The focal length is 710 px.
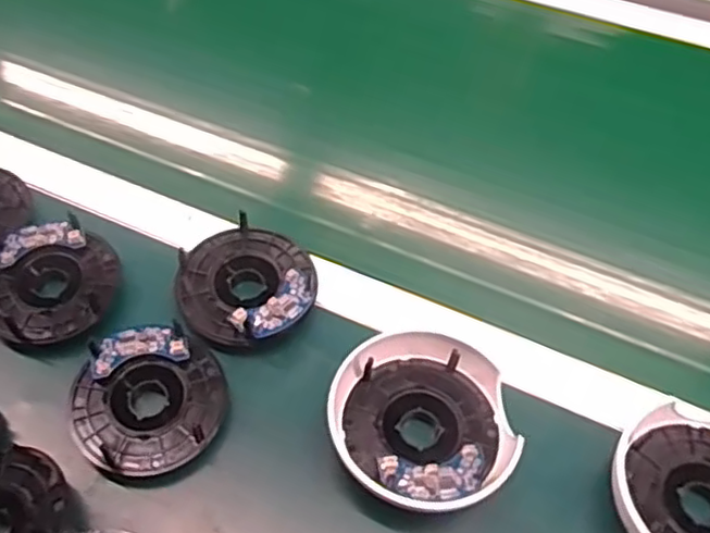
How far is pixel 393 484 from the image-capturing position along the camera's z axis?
424 millimetres

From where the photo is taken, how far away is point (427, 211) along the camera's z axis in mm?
590

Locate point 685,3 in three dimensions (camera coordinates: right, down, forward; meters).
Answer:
(0.414, -0.331, 0.953)

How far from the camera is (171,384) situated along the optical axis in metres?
0.465

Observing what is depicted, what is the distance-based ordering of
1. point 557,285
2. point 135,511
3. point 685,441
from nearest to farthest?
point 135,511 → point 685,441 → point 557,285

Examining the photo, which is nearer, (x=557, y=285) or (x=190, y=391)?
(x=190, y=391)

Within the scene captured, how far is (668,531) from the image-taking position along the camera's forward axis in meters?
0.432

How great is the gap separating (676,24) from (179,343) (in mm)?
809

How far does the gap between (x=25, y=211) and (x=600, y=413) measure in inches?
17.48

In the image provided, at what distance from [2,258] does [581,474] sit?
425mm

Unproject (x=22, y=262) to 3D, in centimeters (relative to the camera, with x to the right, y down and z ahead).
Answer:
(-25.0, -0.3, 50.9)

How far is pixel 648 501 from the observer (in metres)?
0.441

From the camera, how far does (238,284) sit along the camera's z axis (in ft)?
1.727

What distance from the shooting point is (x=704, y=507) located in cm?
45.4

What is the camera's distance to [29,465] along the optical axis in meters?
0.418

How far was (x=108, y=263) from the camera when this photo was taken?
51.8cm

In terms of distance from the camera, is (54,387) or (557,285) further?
(557,285)

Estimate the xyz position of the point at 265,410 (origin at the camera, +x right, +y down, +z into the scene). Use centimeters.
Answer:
(-6.0, 9.7, 47.0)

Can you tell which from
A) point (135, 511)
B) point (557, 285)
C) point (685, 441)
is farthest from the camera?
point (557, 285)

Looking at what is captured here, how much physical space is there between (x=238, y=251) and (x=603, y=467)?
0.287m

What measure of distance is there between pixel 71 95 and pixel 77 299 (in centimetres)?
25.7

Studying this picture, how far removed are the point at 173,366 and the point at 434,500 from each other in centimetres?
19.1
